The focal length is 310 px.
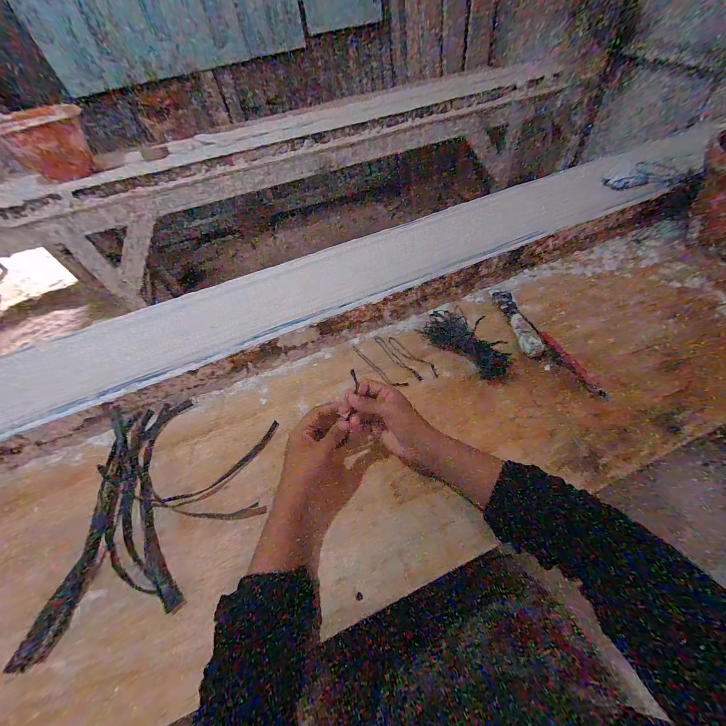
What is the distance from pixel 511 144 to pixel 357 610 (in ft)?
4.856

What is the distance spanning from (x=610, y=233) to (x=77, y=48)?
2243 millimetres

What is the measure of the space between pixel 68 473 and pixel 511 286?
83.1cm

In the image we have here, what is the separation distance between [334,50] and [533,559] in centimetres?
229.1

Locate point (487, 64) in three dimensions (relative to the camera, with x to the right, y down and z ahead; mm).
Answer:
(493, -1184, 1215)

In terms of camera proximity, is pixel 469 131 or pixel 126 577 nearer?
pixel 126 577

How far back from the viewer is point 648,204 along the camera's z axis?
635 millimetres

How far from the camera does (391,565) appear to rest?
36.2cm

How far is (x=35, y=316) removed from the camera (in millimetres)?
2021

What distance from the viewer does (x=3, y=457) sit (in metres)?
0.460

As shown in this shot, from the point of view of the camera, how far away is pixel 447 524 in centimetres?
37.4

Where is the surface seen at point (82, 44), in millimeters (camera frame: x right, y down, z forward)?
(-1253, -1421, 1368)

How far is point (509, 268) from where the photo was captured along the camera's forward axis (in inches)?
24.58

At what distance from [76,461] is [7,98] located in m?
1.935

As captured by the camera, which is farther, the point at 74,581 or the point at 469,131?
the point at 469,131

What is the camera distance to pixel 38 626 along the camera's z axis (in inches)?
12.83

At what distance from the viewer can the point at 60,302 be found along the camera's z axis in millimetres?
2050

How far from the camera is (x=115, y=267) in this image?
1214 mm

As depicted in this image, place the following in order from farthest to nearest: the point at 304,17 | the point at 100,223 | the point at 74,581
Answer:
the point at 304,17
the point at 100,223
the point at 74,581

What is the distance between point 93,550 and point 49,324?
2427 mm

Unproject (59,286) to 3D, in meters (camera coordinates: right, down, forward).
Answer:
(-2.012, -0.507, 2.031)

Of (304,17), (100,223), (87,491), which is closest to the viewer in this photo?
(87,491)

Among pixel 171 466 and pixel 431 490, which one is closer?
pixel 431 490
